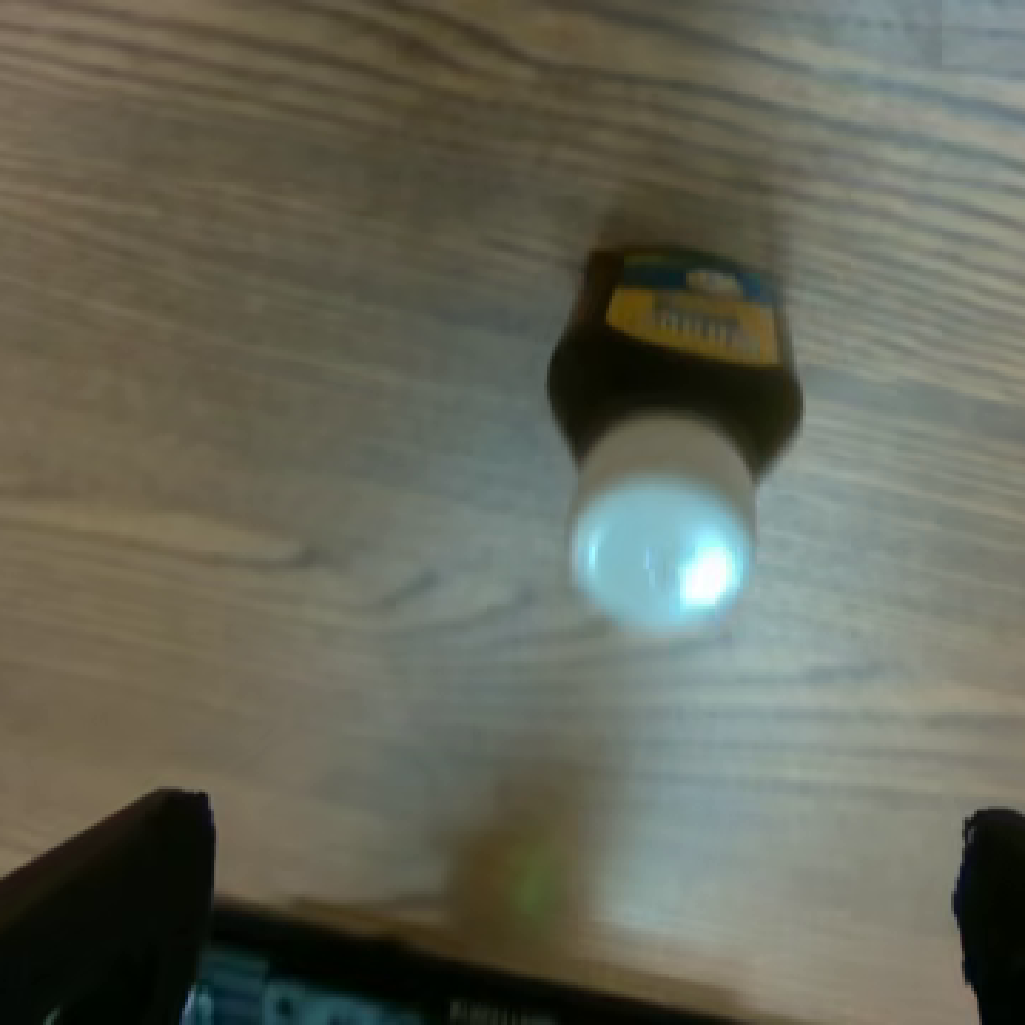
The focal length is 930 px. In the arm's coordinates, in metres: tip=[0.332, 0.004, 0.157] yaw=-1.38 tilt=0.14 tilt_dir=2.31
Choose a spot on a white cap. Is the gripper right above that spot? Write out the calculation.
White cap: at (664, 508)
Where the gripper would land: (618, 555)
Offset right in the image ~ 0.007 m
Offset up in the image ~ 0.009 m
Image right, in the arm's axes = (cos(yaw), sin(yaw)) = (cos(-1.38), sin(-1.38)) = (0.190, -0.982)
Image up, in the arm's axes = (-sin(yaw), cos(yaw)) = (0.982, 0.190)
Move = offset right * image right + offset up * image up = 0.007 * (0.190, -0.982) + 0.009 * (0.982, 0.190) = (0.010, -0.005) m
Target = tip + move = (0.332, 0.004) + (0.010, -0.005) = (0.342, -0.001) m
Length of the move = sqrt(0.010**2 + (-0.005)**2) = 0.011 m
Lined up (within 0.02 m)? 0.011 < 0.02, so yes
